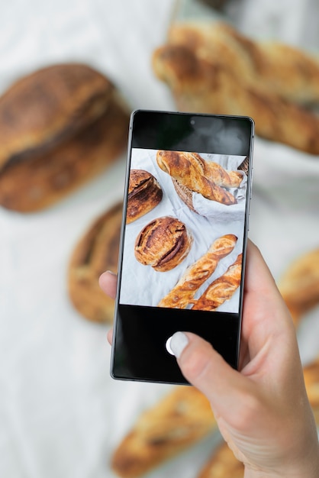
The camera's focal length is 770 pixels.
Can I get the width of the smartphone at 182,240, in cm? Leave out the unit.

7.4

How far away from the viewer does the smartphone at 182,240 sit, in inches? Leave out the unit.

18.1

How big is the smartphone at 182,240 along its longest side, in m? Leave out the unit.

0.162

